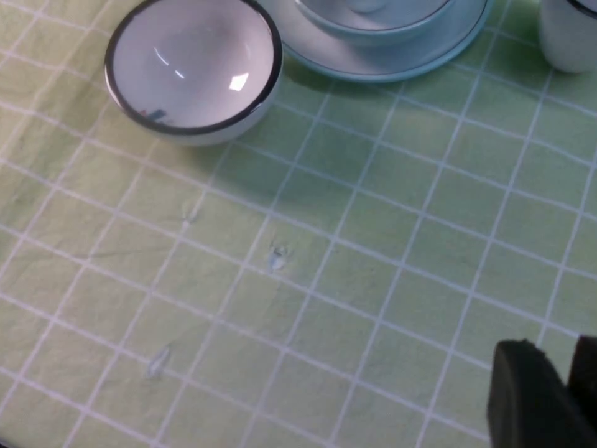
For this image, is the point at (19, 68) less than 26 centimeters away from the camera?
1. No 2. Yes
1
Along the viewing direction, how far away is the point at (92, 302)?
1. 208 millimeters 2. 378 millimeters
2
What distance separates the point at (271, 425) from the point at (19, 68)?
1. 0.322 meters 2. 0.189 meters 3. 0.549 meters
1
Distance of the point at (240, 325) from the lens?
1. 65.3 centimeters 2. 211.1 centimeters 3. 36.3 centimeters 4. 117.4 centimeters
3
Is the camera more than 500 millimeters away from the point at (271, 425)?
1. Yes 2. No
2
